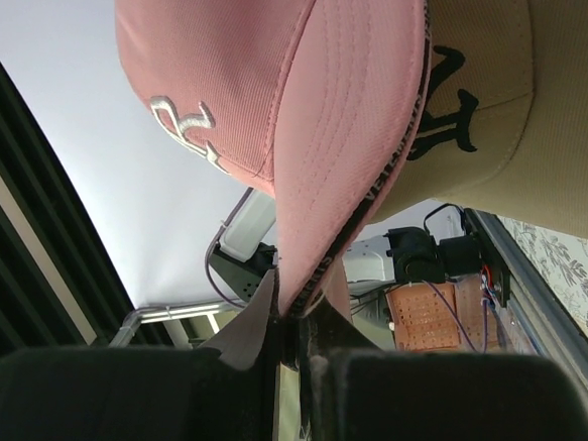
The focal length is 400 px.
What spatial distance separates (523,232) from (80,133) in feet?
3.184

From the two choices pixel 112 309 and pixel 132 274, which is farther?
pixel 112 309

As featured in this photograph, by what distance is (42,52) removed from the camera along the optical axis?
34.66 inches

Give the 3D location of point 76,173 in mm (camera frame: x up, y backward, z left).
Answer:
(124, -1023, 568)

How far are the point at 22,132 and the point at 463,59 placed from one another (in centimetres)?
279.5

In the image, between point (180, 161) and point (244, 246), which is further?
point (180, 161)

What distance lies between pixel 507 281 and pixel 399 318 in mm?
580

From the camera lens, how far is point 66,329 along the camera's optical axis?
2330 millimetres

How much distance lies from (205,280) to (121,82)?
54.6 centimetres

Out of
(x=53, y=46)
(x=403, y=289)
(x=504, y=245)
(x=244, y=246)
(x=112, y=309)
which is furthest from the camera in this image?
(x=112, y=309)

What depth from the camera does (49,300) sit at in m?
2.257

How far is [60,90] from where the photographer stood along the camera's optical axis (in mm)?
918

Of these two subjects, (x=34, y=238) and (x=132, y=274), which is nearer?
(x=132, y=274)

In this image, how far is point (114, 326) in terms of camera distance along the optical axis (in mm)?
2694

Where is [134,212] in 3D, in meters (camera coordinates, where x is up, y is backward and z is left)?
(0.022, -1.050, 0.425)

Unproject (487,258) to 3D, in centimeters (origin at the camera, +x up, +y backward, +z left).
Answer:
(-5.7, -58.5, -28.9)

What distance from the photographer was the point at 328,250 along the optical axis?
94mm

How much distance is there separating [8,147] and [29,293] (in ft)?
2.691

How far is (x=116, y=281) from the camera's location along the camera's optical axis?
2.805 metres

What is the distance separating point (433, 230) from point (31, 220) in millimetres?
2252

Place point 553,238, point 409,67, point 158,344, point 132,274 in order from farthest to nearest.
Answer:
point 158,344, point 132,274, point 553,238, point 409,67

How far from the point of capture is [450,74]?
0.415ft

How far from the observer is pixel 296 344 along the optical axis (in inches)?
3.95
